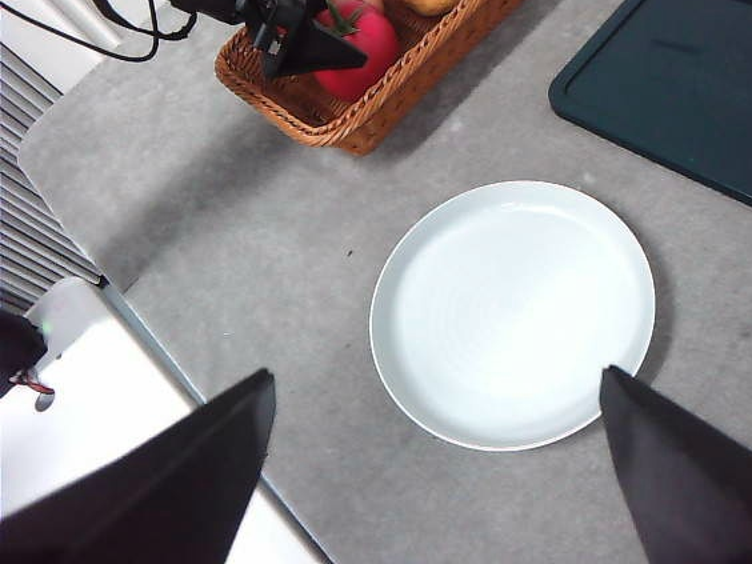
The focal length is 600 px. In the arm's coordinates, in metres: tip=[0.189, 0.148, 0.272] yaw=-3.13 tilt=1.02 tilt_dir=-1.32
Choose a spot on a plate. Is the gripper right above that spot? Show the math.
Plate: at (514, 311)
Going straight down, the gripper lands at: (602, 552)
Gap right in the image ≈ -0.033 m
Gap up in the image ≈ 0.140 m
Image right, in the arm's axes = (cos(yaw), sin(yaw)) = (cos(-3.13), sin(-3.13)) = (-1.000, -0.012)
Image up, in the arm's axes = (-sin(yaw), cos(yaw)) = (0.012, -1.000)
Move = gap right × image right + gap up × image up = -0.033 × (-1.000, -0.012) + 0.140 × (0.012, -1.000) = (0.035, -0.140) m
Target = tip + move = (0.189, 0.148) + (0.035, -0.140) = (0.224, 0.008) m
Distance to move = √(0.035² + (-0.140)²) = 0.144 m
Lined up (within 0.02 m)? 0.144 ≥ 0.02, so no
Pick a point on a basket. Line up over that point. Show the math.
Basket: at (387, 66)
Going straight down, the gripper lands at: (602, 552)
Gap right in the image ≈ -0.111 m
Gap up in the image ≈ 0.350 m
Image right, in the arm's axes = (cos(yaw), sin(yaw)) = (cos(-3.13), sin(-3.13)) = (-1.000, -0.012)
Image up, in the arm's axes = (-sin(yaw), cos(yaw)) = (0.012, -1.000)
Move = gap right × image right + gap up × image up = -0.111 × (-1.000, -0.012) + 0.350 × (0.012, -1.000) = (0.115, -0.349) m
Target = tip + move = (0.189, 0.148) + (0.115, -0.349) = (0.304, -0.201) m
Distance to move = √(0.115² + (-0.349)²) = 0.367 m
Lined up before moving (within 0.02 m)? 0.367 ≥ 0.02, so no
